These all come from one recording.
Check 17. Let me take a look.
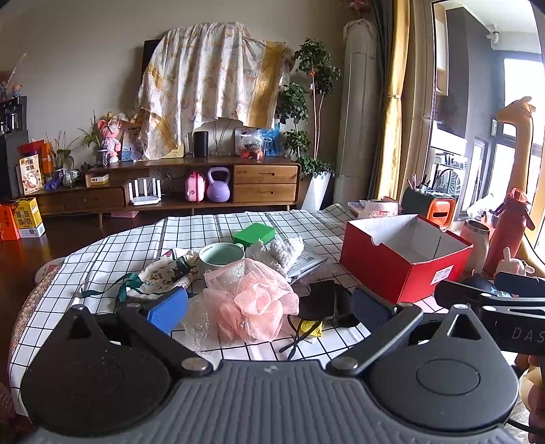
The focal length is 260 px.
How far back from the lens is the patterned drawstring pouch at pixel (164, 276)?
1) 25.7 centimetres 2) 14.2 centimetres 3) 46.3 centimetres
3

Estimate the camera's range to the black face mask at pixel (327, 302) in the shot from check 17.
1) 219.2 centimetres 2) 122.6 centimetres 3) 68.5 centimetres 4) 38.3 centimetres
4

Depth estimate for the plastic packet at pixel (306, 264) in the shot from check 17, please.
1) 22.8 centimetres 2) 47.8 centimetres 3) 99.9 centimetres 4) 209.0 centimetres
2

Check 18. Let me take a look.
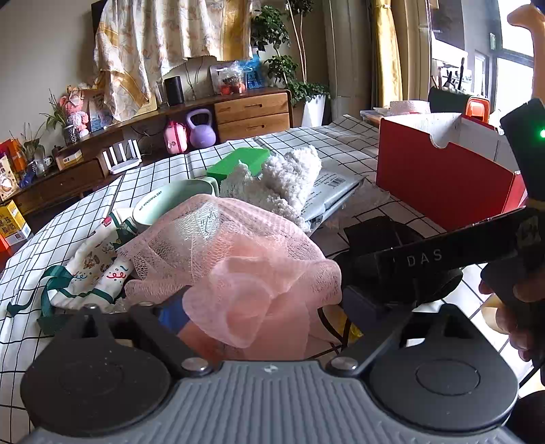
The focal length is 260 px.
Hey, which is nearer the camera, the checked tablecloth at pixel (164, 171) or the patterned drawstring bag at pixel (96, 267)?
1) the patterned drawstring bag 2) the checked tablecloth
1

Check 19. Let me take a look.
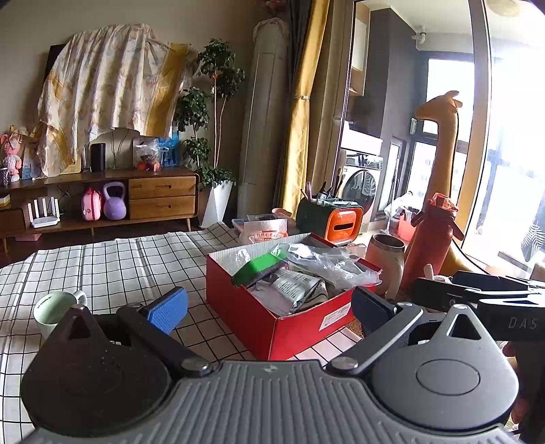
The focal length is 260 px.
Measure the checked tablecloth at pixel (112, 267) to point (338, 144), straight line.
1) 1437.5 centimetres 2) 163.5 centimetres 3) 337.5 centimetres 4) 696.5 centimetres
2

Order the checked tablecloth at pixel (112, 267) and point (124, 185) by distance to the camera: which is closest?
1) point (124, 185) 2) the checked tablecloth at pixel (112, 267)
2

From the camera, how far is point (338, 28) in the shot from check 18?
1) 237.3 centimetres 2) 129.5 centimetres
2

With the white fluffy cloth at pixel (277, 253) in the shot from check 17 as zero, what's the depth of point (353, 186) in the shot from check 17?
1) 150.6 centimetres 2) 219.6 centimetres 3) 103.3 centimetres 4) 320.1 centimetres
1

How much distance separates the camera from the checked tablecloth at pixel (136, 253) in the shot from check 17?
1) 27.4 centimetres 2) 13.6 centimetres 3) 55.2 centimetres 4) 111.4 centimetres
3

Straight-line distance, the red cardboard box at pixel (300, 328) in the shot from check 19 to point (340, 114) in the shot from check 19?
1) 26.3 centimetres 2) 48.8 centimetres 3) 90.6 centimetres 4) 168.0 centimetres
4

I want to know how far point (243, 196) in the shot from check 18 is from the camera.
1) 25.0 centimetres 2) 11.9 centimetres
1

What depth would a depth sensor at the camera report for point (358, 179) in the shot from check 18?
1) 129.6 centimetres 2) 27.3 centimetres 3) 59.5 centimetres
2

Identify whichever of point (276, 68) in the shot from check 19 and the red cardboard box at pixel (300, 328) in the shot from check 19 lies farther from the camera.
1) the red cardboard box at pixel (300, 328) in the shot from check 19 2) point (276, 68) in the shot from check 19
2

